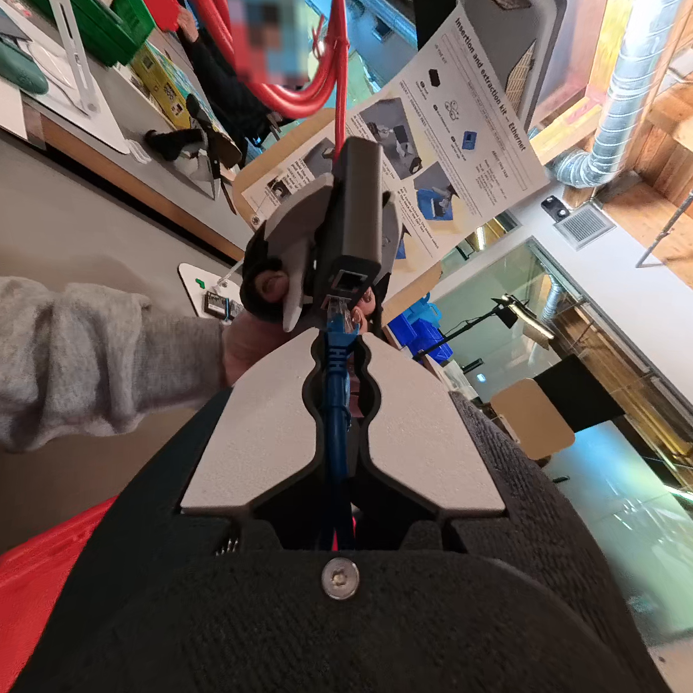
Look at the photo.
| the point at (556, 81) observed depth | 2.61 meters |
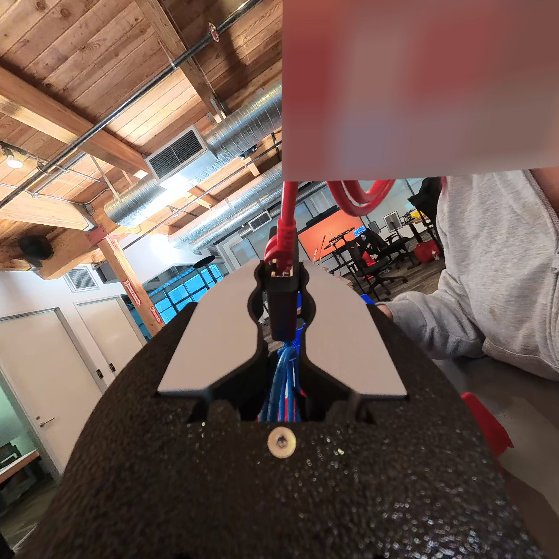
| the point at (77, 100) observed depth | 2.26 meters |
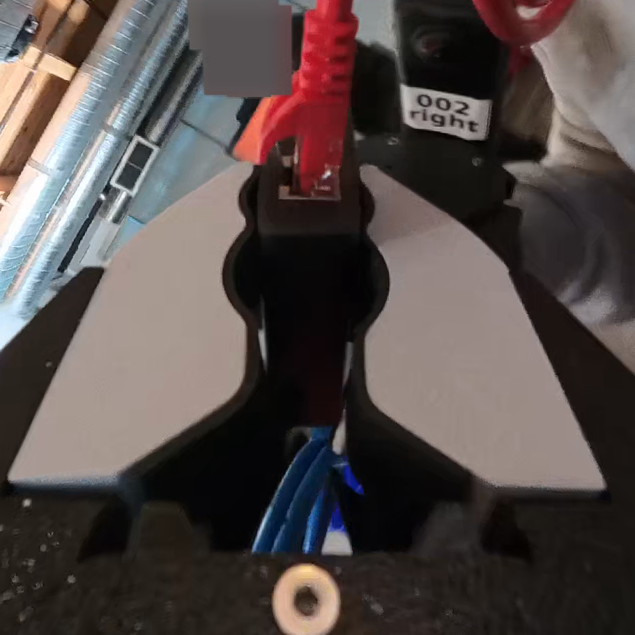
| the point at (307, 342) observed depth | 0.11 meters |
